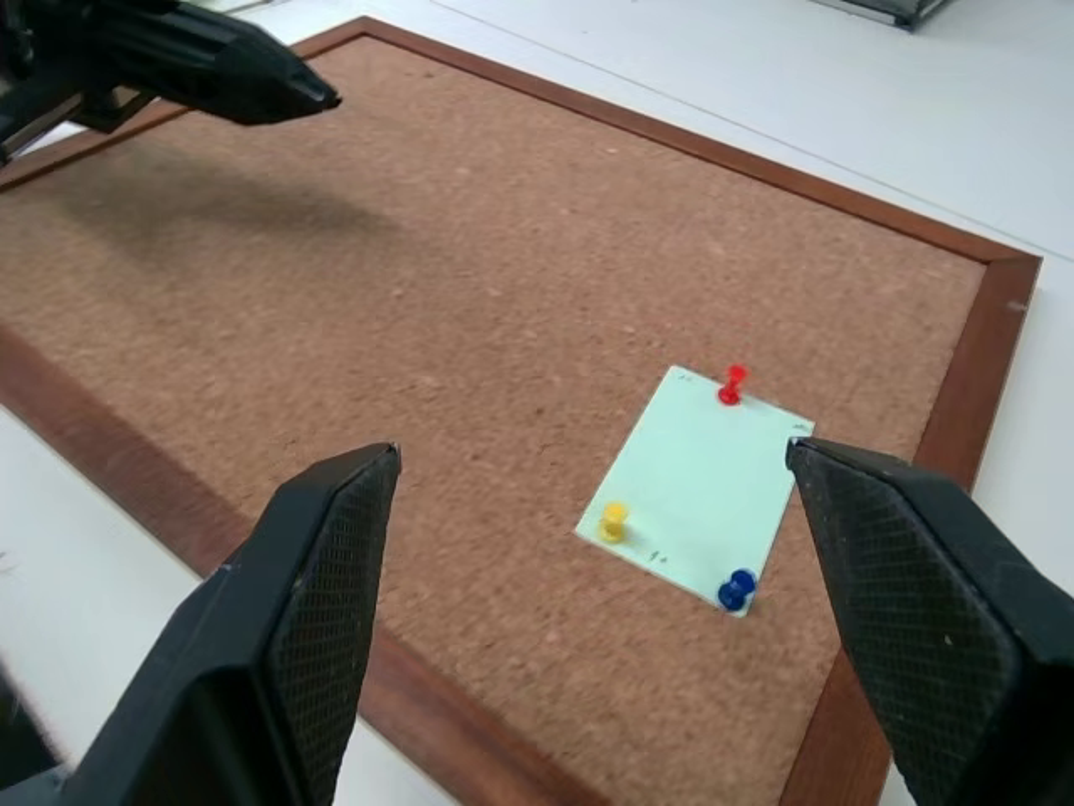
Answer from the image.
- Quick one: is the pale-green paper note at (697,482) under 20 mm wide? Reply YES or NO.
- NO
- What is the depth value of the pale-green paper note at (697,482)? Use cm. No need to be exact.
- 20 cm
